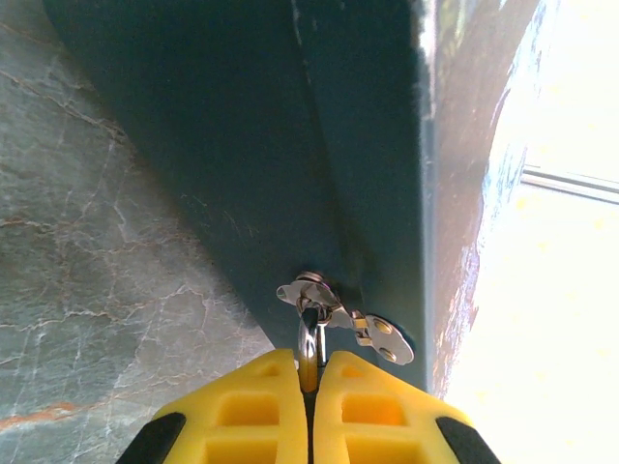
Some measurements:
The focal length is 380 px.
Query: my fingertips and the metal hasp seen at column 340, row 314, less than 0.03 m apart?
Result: Yes
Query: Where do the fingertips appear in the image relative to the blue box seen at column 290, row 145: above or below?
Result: Below
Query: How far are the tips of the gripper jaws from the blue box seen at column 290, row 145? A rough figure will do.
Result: 6 cm
